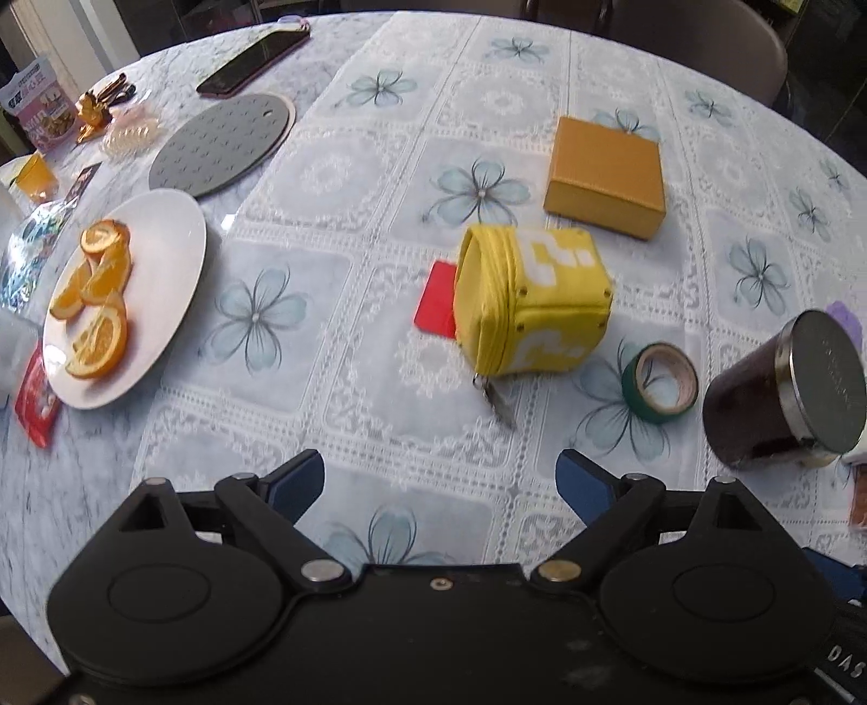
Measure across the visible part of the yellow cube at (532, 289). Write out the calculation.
Real size: about 7.3 cm
Opposite edges: (530, 370), (535, 229)
Size in pixels = sqrt((535 - 530)^2 + (370 - 229)^2) = 141 px
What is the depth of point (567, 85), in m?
0.347
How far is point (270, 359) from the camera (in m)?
0.245
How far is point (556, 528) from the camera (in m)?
0.208
